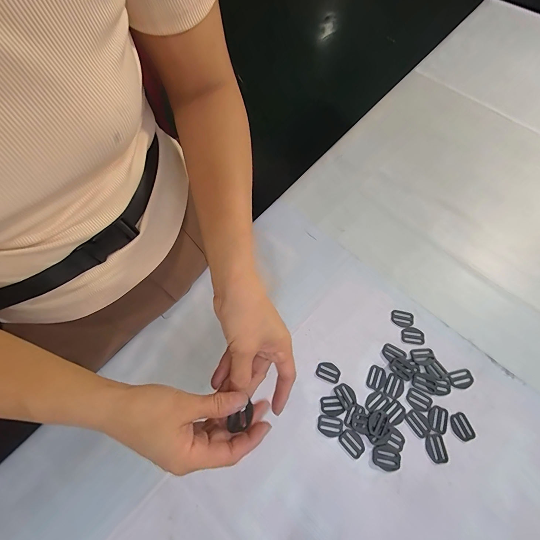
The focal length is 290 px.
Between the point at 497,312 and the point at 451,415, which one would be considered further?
the point at 497,312

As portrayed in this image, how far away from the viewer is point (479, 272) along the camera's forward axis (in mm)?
481

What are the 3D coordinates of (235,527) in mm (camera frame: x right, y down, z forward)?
(-40, 298, 340)

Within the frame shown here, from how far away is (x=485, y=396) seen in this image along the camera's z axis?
0.40 m

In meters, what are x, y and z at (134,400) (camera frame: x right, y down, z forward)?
(-0.107, 0.104, 0.232)

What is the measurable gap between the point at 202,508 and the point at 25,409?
0.24m

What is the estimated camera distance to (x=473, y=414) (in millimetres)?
387

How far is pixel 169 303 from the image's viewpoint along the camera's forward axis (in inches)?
15.77

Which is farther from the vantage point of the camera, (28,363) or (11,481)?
(11,481)

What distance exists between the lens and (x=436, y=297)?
460mm

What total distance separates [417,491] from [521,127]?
0.70 metres

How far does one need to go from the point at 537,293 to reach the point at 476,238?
0.398ft

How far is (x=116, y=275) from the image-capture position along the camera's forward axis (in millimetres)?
307

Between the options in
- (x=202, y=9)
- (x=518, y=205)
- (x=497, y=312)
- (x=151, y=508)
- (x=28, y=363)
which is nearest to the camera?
(x=202, y=9)

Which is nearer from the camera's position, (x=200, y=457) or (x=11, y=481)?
(x=200, y=457)

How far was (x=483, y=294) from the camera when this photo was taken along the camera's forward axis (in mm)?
460

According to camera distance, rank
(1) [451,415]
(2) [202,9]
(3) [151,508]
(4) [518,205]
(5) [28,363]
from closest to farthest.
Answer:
(2) [202,9] → (5) [28,363] → (3) [151,508] → (1) [451,415] → (4) [518,205]

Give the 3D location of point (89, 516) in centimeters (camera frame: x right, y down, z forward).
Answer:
(-21.8, 29.8, 35.4)

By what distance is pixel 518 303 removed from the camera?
451 mm

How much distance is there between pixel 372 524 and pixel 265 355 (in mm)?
251

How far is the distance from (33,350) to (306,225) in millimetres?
401

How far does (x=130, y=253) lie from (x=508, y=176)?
2.301ft

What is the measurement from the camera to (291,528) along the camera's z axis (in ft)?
1.12
